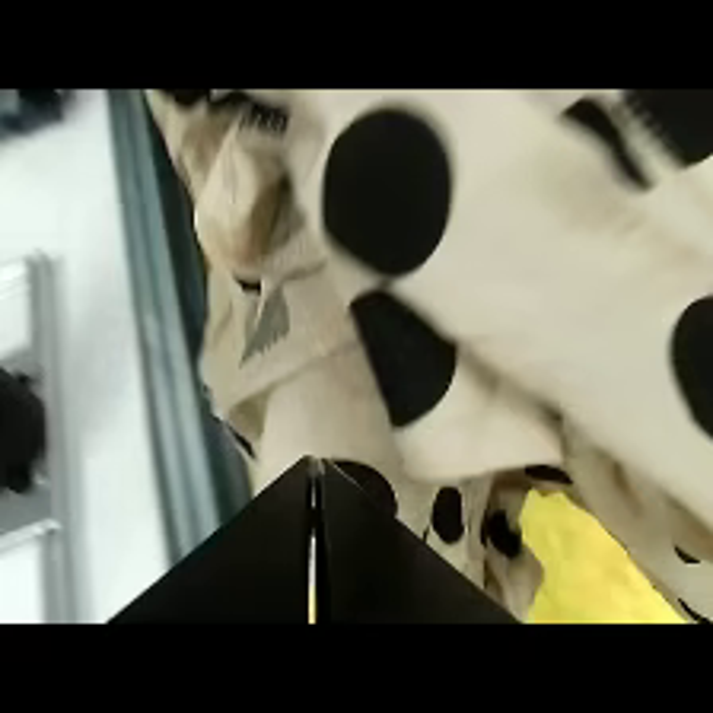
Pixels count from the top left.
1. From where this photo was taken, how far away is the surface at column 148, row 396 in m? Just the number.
0.625
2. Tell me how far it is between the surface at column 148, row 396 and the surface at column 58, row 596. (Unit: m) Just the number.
0.175
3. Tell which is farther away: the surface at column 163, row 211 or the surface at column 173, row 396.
surface at column 163, row 211
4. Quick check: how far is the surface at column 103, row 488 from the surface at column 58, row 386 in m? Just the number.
0.116
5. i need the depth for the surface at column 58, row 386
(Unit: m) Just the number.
0.651
